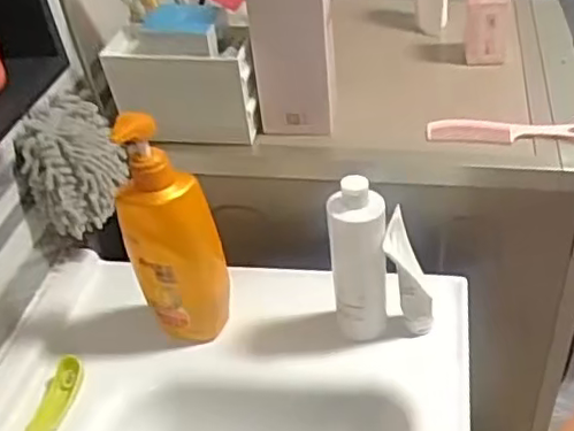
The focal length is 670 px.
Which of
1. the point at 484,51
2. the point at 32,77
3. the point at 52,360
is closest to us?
the point at 32,77

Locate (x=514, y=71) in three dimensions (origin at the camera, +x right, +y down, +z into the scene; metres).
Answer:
(0.361, -0.226, 1.062)

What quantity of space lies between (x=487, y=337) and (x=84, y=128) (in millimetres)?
608

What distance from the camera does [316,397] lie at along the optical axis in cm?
75.0

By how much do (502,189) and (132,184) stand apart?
44.0 centimetres

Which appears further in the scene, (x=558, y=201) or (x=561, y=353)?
(x=561, y=353)

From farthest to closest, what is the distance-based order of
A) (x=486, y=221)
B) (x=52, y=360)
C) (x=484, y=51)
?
(x=484, y=51), (x=486, y=221), (x=52, y=360)

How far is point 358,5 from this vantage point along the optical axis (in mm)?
1205

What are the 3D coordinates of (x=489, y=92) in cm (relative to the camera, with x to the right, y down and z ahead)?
(32.6, -19.6, 108.0)

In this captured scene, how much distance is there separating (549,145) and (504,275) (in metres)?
0.199

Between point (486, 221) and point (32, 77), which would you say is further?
point (486, 221)

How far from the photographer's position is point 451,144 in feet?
2.856

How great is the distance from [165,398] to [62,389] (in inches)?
4.06

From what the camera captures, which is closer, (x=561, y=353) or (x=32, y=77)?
(x=32, y=77)

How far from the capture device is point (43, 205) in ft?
2.731

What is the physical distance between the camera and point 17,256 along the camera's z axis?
0.829 m

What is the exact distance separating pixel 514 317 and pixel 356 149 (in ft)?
1.145

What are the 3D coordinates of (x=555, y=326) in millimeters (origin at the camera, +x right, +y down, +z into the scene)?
(402, 164, 947)

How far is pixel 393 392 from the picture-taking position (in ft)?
2.365

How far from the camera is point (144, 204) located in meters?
0.701

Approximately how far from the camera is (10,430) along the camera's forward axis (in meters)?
0.740

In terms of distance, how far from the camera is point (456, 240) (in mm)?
913

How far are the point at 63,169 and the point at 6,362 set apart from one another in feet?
0.709
